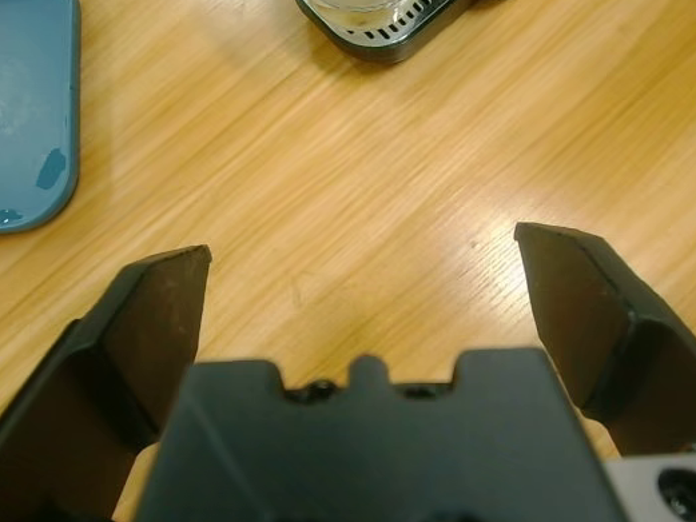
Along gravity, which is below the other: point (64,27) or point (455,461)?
It's point (64,27).
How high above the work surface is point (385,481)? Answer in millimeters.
It's 175 millimetres up.
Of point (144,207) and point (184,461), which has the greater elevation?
It's point (184,461).
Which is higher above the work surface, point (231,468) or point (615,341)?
It's point (231,468).
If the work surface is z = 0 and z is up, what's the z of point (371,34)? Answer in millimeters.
Its height is 24 millimetres.
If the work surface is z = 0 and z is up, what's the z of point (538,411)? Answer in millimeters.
Its height is 170 millimetres.
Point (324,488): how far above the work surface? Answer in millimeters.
Its height is 176 millimetres.
